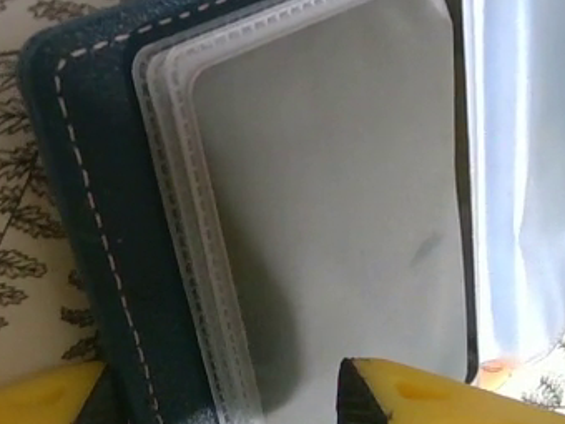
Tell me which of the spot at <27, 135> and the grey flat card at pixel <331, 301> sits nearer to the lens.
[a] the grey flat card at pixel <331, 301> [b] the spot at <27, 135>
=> b
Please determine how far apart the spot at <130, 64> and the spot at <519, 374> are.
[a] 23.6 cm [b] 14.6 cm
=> b
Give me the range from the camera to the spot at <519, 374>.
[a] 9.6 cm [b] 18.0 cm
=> b
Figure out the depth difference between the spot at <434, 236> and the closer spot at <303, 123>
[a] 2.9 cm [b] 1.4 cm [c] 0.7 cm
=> a
